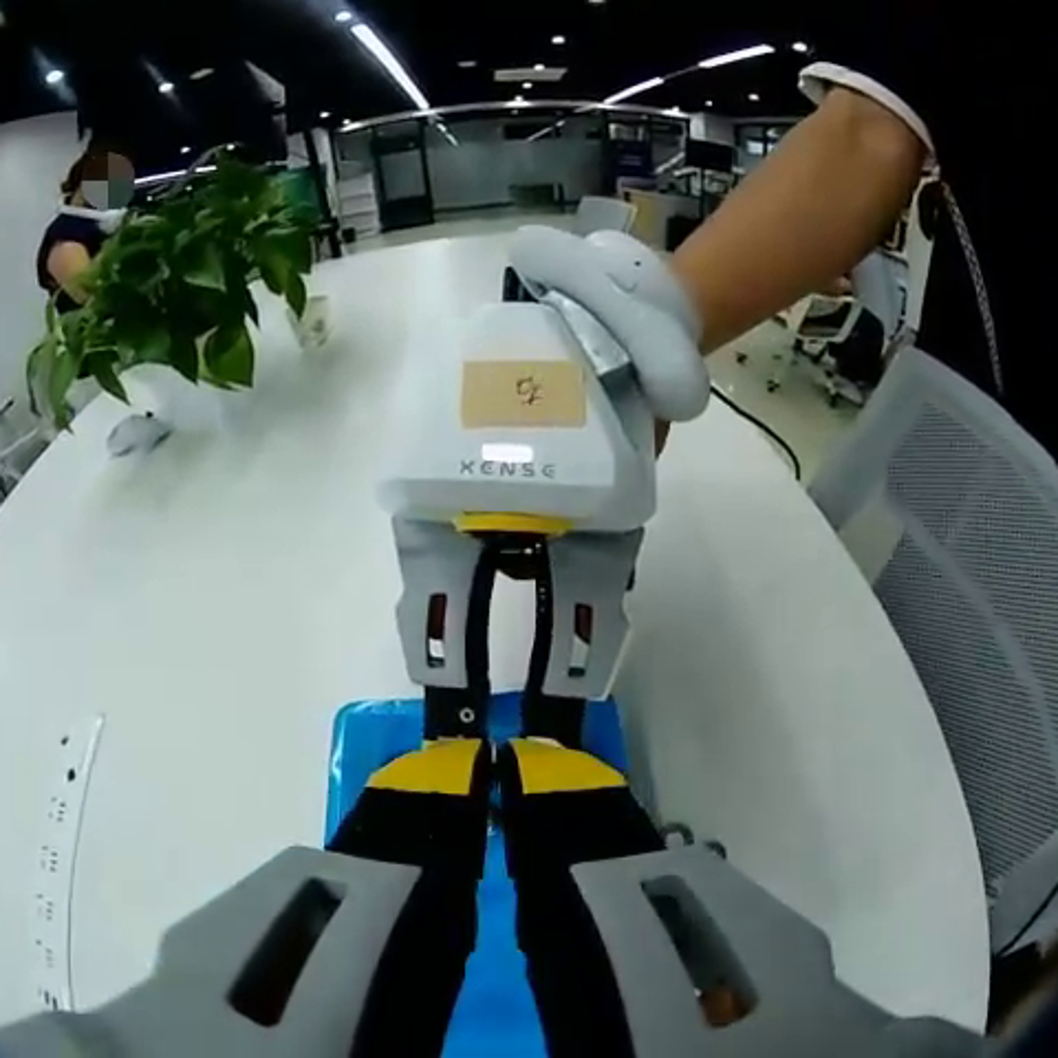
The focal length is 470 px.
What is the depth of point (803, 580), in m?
0.274
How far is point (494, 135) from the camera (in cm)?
430.6
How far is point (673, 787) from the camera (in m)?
0.195
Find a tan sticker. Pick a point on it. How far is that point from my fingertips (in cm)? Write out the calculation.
Where the fingertips would meet: pixel (505, 749), depth ~ 11.6 cm
Tan sticker: pixel (505, 391), depth ~ 9.0 cm
Forward = object depth - fingertip depth = 9.0 - 11.6 = -2.6 cm
Right of the fingertips ~ -0.1 cm
Down from the fingertips ~ -8.7 cm
Total distance = sqrt(forward**2 + right**2 + down**2) = sqrt((-2.6)**2 + (-0.1)**2 + (-8.7)**2) = 9.1 cm
